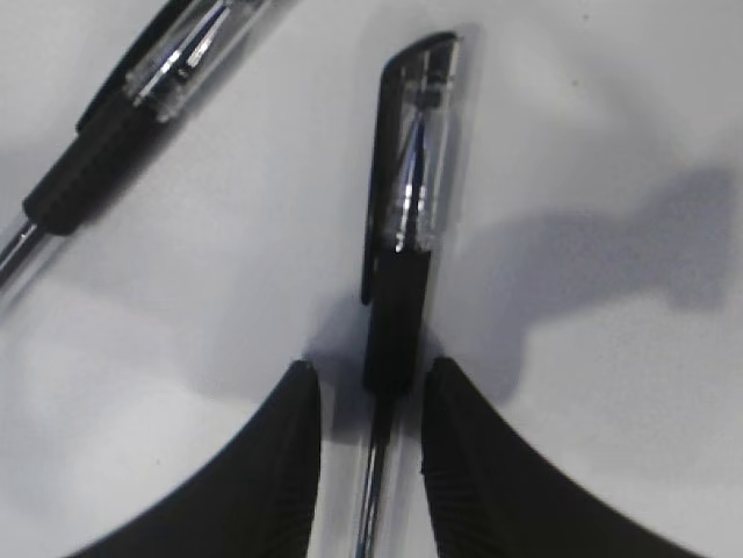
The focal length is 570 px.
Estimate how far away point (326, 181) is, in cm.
11.1
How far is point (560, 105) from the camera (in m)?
0.106
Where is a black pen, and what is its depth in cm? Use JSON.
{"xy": [419, 76], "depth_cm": 10.0}
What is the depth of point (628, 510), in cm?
12.5
